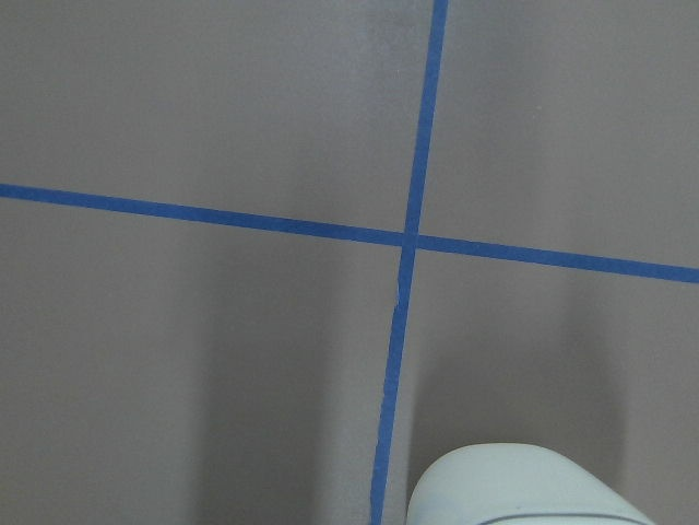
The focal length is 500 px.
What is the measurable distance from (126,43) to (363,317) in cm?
26.7

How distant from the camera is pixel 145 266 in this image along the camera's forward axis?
14.41 inches

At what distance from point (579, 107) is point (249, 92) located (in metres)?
0.23

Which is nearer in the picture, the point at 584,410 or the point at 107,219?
the point at 584,410

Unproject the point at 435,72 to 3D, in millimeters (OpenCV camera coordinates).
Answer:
(60, -134, 360)

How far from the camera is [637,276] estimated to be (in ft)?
1.14

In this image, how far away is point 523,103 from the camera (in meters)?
0.36

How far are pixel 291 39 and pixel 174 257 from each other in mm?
179

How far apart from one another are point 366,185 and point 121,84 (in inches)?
7.72

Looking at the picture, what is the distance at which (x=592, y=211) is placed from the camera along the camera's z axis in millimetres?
351

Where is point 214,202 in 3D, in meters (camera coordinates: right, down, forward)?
(-0.098, -0.042, 0.365)

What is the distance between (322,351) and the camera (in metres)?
0.36

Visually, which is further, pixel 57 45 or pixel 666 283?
pixel 57 45

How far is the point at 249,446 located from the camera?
1.172 ft

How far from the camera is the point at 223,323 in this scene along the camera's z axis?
1.186 ft

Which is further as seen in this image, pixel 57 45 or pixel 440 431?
pixel 57 45

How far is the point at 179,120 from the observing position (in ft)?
1.21

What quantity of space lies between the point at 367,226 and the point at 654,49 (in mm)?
237

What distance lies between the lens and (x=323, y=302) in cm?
35.8

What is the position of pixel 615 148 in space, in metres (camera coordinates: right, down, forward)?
(0.185, -0.079, 0.352)

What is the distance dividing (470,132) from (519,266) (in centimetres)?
10.0
